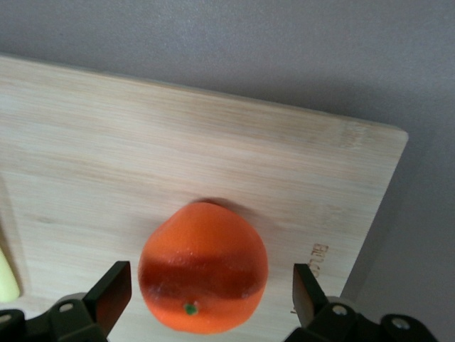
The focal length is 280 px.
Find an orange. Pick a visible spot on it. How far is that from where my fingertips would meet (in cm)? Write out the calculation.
Where the fingertips would meet: pixel (212, 278), depth ≈ 16.4 cm
Orange: pixel (204, 268), depth ≈ 13.7 cm
Forward = object depth − fingertip depth = 13.7 − 16.4 = -2.7 cm
Right of the fingertips ≈ -0.2 cm
Down from the fingertips ≈ -1.5 cm
Total distance = √(forward² + right² + down²) = √((-2.7)² + (-0.2)² + (-1.5)²) = 3.1 cm
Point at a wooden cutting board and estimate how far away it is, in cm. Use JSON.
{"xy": [104, 153], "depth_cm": 17.5}
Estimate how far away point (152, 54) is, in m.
0.163
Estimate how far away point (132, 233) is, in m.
0.195
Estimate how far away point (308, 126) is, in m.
0.160
